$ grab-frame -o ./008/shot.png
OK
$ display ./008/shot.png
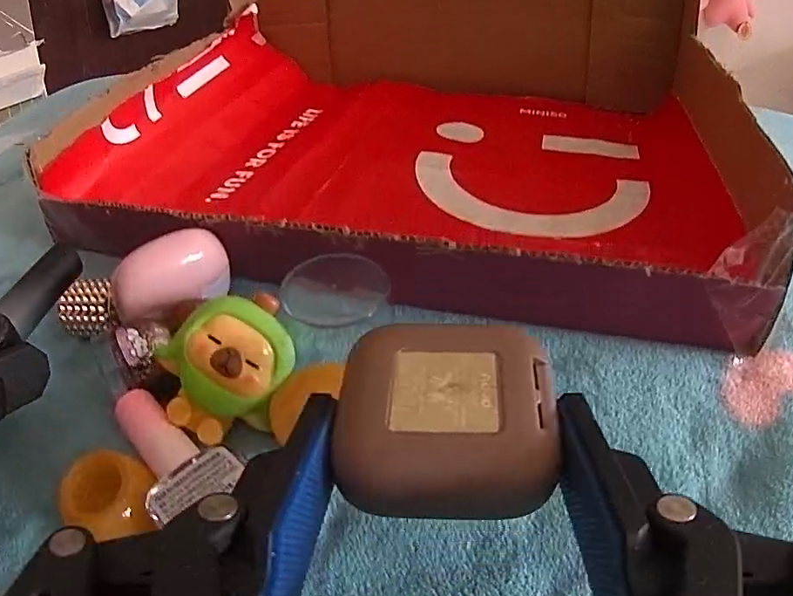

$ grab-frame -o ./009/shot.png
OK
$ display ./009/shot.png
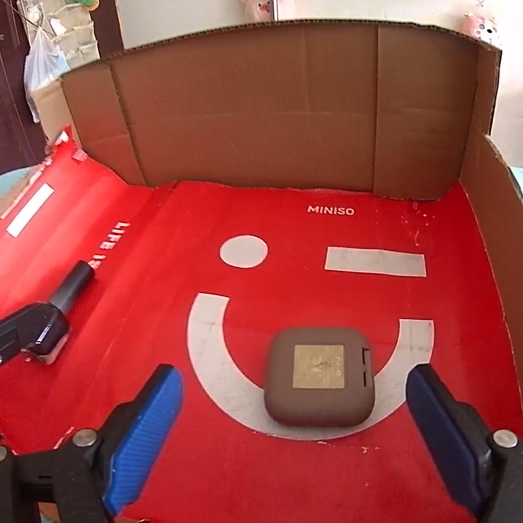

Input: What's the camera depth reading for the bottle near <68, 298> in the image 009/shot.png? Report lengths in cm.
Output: Estimated at 19.1 cm.
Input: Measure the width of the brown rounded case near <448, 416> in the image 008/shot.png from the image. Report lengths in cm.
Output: I'd say 4.6 cm.
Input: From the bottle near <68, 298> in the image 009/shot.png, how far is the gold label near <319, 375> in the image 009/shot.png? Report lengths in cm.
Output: 16.8 cm or so.
